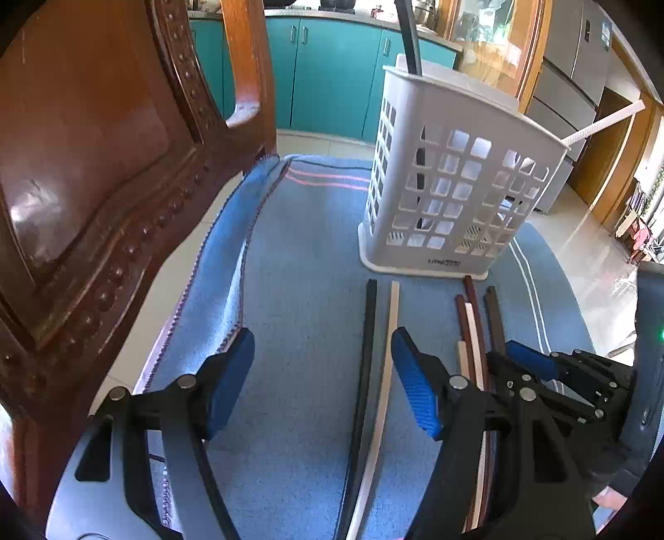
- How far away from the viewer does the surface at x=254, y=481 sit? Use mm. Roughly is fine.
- 101 millimetres
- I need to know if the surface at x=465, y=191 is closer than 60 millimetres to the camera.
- No
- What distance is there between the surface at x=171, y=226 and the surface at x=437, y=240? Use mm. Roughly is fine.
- 183 millimetres
